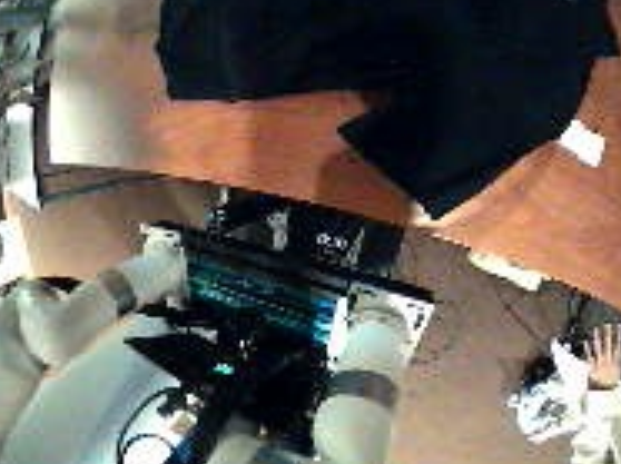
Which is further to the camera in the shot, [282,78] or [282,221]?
[282,221]

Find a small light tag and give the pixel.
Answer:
(582, 145)

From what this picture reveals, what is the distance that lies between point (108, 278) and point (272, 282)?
29.8 cm

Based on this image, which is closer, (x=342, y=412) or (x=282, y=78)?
(x=342, y=412)

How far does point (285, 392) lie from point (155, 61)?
62.0 centimetres

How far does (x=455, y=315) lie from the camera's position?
1.031m

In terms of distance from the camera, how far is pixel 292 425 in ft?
1.057

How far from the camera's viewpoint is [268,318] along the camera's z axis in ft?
1.492

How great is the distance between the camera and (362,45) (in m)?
0.227

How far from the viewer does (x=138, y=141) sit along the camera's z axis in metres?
0.381

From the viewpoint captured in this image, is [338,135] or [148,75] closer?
[338,135]

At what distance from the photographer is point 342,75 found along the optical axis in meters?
0.248

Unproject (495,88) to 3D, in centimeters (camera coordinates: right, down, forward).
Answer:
(18.3, -14.9, 20.0)

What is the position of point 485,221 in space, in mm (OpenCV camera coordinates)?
(190, -16, 243)

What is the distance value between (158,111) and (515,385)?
1.793 metres

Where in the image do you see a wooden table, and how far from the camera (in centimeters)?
(128, 75), 35.0 centimeters

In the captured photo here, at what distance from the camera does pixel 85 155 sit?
45.5 cm

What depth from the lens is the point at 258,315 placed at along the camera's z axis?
0.462 meters

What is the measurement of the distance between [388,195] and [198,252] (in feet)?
1.216
